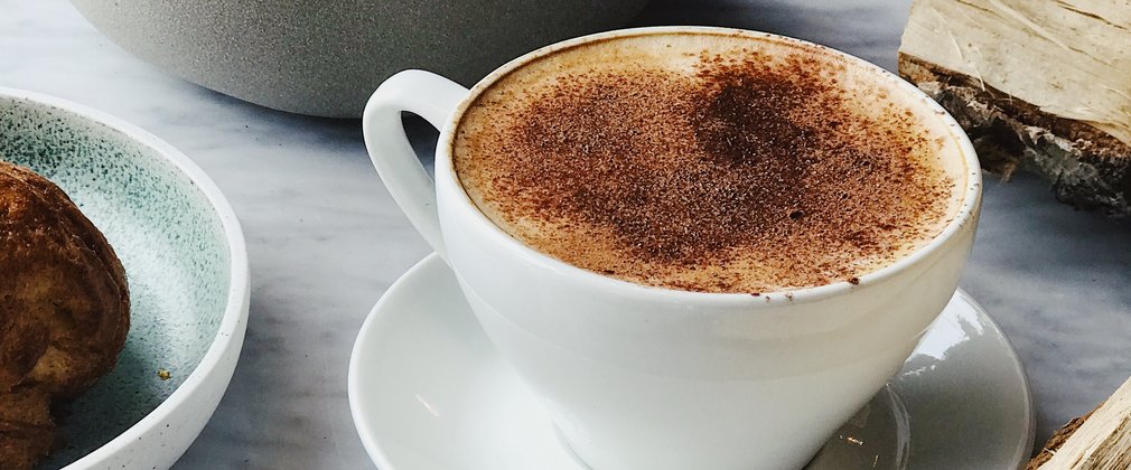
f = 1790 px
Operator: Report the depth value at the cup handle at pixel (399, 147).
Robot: 35 centimeters.
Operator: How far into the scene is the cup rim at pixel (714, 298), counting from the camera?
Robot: 29 centimeters.
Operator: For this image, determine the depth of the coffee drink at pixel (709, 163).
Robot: 32 centimeters.
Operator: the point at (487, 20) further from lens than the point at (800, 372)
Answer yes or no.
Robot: Yes.
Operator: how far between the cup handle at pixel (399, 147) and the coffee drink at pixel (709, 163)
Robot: 7 centimeters.
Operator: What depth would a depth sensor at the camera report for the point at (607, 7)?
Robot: 44 centimeters.
